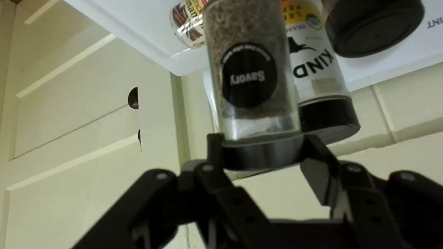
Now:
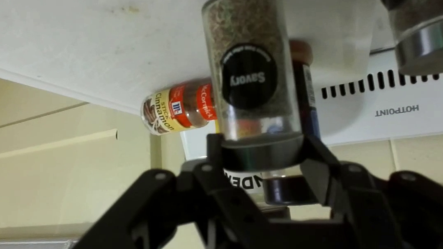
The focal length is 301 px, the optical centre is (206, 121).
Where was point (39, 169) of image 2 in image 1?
[59, 190]
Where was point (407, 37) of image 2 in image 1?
out of view
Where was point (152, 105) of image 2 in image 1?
[182, 6]
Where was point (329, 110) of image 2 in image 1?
hidden
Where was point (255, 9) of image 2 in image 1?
moved
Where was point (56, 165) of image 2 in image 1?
[77, 183]
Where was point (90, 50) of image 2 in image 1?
out of view
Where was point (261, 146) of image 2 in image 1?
moved
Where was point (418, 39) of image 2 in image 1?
out of view
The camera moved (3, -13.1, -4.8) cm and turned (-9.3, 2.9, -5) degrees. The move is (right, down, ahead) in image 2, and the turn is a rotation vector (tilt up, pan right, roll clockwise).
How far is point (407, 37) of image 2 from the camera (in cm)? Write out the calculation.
Match in image 1: out of view, so can't triangulate
Estimated depth ≈ 15.2 cm
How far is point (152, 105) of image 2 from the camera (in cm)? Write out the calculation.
Match in image 1: (182, 6)
Lens distortion: small
Without the rotation = (182, 6) rotated by (9.3, -2.9, 5) degrees = (177, -58)
Parallax in y = -58 - 105 = -163 px
Pixels from centre = -58 - 121 = -179 px
Depth = (focal length * move down - pixels from centre * move ahead) / parallax = (301 * (-13.1) - (-179) * (-4.8)) / (-163) = (-3943.1 - 859.2) / (-163) = -4802.3 / (-163) = 29.5 cm
